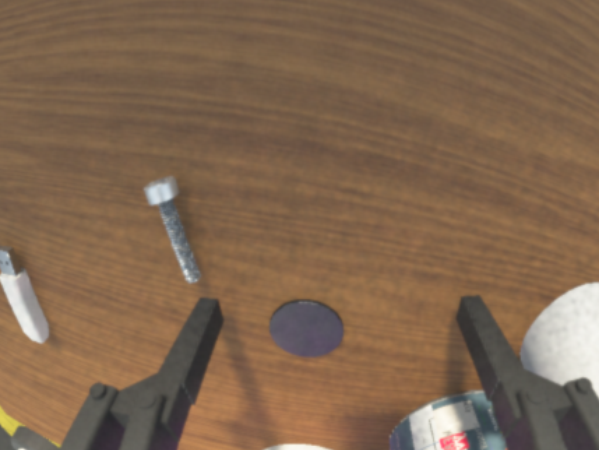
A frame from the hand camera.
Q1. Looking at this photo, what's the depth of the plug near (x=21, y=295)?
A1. ~11.5 cm.

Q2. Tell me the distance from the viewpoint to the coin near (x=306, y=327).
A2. ~11.0 cm.

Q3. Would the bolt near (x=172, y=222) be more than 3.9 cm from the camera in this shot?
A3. Yes.

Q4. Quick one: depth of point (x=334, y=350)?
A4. ~11.6 cm.

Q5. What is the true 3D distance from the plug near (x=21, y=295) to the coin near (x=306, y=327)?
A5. ~12.8 cm.

